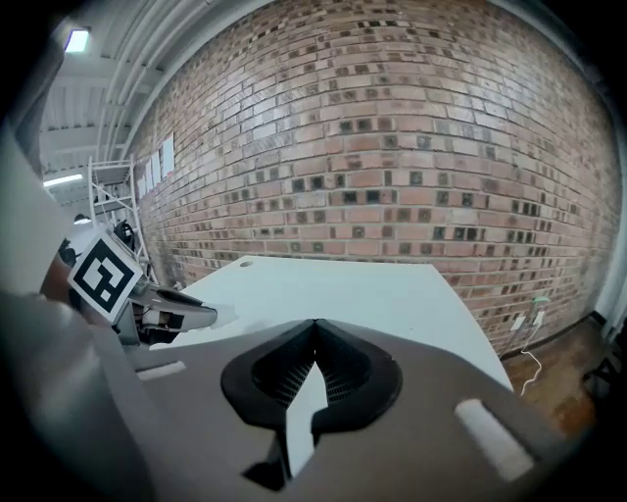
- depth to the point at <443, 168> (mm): 355
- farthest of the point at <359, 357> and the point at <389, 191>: point at <389, 191>
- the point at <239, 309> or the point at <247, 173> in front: point at <239, 309>
